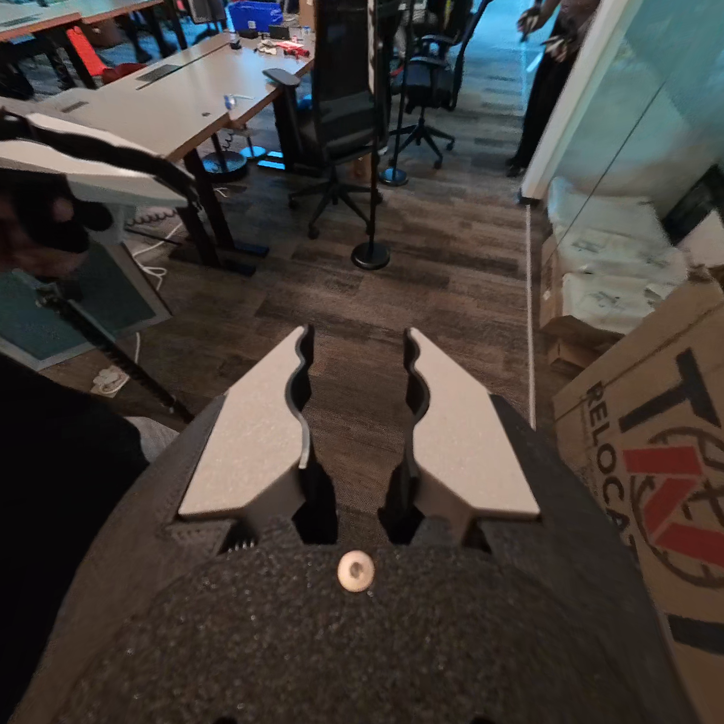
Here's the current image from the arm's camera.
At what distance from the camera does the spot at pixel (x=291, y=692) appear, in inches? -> Around 1.5 inches.
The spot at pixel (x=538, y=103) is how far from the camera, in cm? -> Around 217.5 centimetres.
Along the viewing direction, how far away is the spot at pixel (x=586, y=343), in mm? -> Around 1478 millimetres.
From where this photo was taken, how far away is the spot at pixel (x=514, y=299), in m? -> Around 1.780 metres.
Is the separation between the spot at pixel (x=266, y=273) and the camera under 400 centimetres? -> Yes.
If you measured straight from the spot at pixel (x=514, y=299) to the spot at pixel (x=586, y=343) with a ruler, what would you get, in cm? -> Around 45.4 centimetres.
